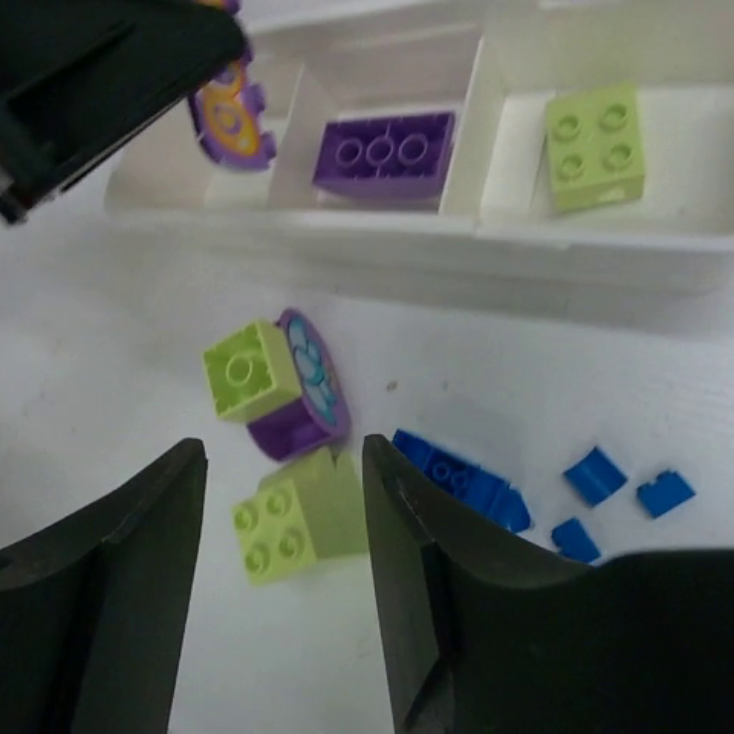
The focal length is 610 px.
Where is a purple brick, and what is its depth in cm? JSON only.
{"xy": [387, 156], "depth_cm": 26.4}
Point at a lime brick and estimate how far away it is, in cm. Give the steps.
Position in the image: (595, 146)
Endpoints: (586, 91), (604, 207)
Span in the image = sqrt((604 - 586)**2 + (207 - 91)**2) = 117 px
Actual span ~ 4.5 cm
Distance from the camera = focal length * actual span / span in the image = 610 * 4.5 / 117 = 23.5 cm
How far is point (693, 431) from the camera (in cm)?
20.9
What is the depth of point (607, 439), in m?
0.22
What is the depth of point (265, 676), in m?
0.28
